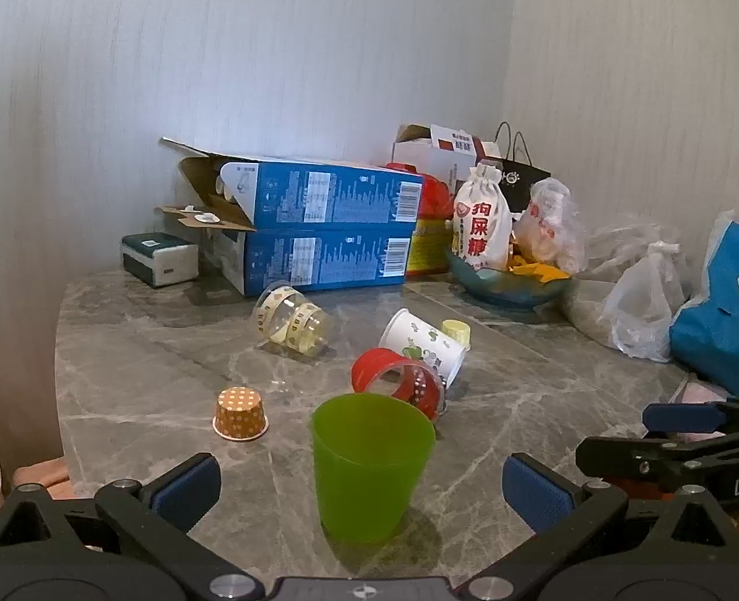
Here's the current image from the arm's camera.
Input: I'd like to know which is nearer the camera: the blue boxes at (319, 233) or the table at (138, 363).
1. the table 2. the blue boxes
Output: 1. the table
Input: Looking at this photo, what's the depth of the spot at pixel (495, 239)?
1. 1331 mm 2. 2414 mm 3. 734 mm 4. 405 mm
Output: 3. 734 mm
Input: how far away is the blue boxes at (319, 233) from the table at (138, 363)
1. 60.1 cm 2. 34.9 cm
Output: 2. 34.9 cm
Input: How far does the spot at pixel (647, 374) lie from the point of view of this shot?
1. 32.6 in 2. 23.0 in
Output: 2. 23.0 in
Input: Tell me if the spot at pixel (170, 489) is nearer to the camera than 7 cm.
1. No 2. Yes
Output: 1. No
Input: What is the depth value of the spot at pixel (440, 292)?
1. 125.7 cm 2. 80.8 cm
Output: 2. 80.8 cm
